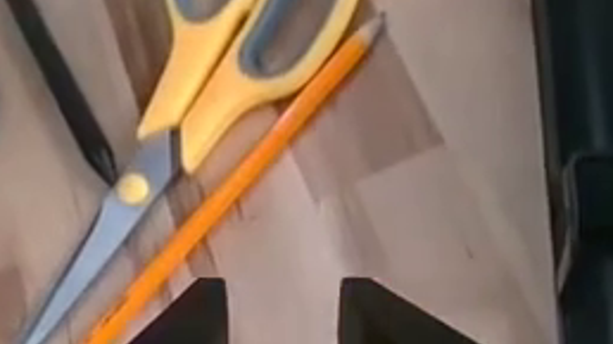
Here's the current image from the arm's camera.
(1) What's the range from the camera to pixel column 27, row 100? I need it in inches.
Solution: 10.8 inches
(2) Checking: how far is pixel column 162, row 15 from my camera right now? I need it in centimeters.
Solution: 27.5 centimeters
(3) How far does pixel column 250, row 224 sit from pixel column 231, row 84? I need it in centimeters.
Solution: 4.6 centimeters
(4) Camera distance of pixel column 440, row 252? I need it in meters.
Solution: 0.224 meters
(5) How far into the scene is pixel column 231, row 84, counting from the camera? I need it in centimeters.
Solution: 24.7 centimeters
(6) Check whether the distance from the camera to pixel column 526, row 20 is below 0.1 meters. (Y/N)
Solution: N
